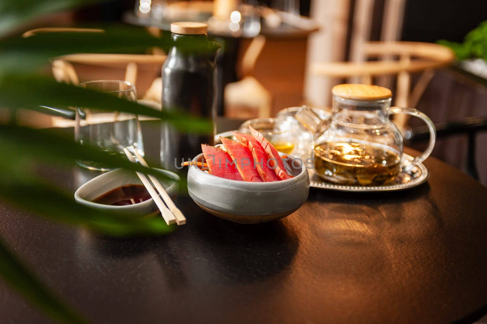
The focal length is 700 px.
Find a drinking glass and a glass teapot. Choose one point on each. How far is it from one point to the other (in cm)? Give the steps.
Drinking glass: at (108, 123), depth ≈ 93.7 cm
Glass teapot: at (361, 137), depth ≈ 90.7 cm
Offset in the image plane ≈ 33.4 cm
Depth offset = 93.7 − 90.7 = 3.0 cm
Straight-line distance = √(offset in the image plane² + depth offset²) = √(33.4² + 3.0²) = 33.5 cm
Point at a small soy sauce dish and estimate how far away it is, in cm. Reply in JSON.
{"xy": [123, 193], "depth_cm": 80.9}
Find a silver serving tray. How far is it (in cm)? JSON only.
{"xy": [397, 184], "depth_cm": 88.6}
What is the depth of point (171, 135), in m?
0.886
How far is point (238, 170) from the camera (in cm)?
78.0
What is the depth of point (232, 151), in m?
0.783
